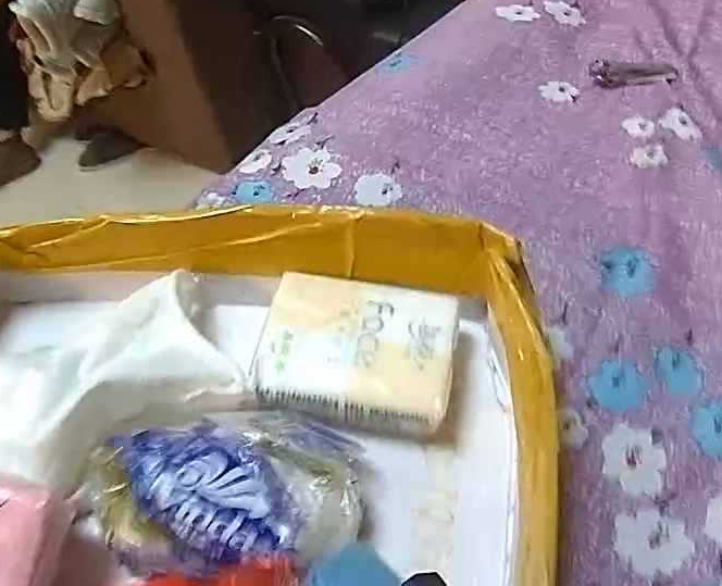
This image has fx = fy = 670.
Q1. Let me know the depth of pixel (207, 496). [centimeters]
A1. about 18.0 centimeters

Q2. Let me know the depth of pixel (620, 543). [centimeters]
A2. about 19.2 centimeters

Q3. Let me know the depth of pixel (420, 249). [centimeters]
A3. about 23.3 centimeters

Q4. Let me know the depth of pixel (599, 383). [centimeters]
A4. about 22.9 centimeters

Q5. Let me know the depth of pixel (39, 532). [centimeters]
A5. about 16.8 centimeters

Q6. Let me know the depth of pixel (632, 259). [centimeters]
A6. about 25.9 centimeters

